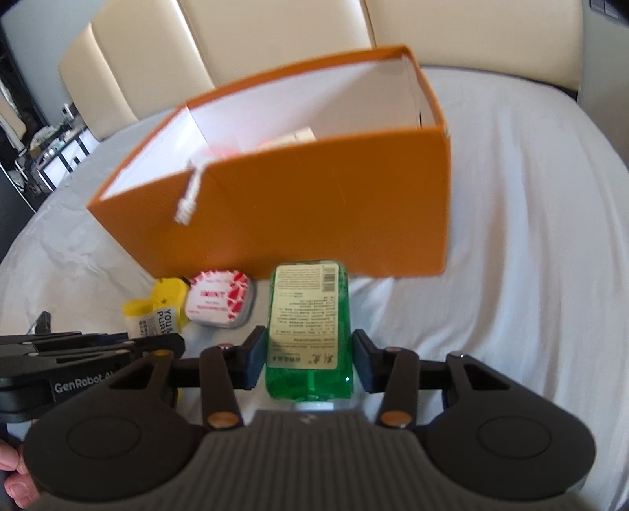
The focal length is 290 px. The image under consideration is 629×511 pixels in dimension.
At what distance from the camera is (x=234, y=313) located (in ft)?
0.702

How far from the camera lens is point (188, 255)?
0.763 ft

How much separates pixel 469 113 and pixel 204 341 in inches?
16.57

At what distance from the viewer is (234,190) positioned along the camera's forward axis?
16.4cm

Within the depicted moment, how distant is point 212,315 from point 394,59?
305mm

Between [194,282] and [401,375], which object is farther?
[194,282]

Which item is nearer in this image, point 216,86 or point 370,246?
point 370,246

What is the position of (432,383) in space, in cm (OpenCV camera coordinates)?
(3.7, 3.6, 8.0)

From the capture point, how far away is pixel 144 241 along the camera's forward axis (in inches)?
8.99

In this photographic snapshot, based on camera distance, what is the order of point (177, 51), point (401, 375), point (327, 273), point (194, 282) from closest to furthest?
1. point (401, 375)
2. point (327, 273)
3. point (194, 282)
4. point (177, 51)

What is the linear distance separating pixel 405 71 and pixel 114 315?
16.22 inches

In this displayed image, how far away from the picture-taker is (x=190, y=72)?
656 millimetres

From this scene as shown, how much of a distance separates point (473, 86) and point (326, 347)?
19.95 inches

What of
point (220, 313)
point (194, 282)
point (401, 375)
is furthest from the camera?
point (194, 282)

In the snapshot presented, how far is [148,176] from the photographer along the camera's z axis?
10.93 inches

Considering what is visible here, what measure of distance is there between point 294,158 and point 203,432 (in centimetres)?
12.6

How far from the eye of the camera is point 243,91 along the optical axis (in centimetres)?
30.3

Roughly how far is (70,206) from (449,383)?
89.8cm

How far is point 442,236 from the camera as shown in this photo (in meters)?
0.166

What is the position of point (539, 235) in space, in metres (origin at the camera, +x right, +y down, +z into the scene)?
(0.188, -0.025, 0.187)

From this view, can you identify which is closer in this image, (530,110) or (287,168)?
(287,168)

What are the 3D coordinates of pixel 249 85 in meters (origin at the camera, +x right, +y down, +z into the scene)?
(-0.075, -0.216, 0.297)

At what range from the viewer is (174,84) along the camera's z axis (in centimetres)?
70.6
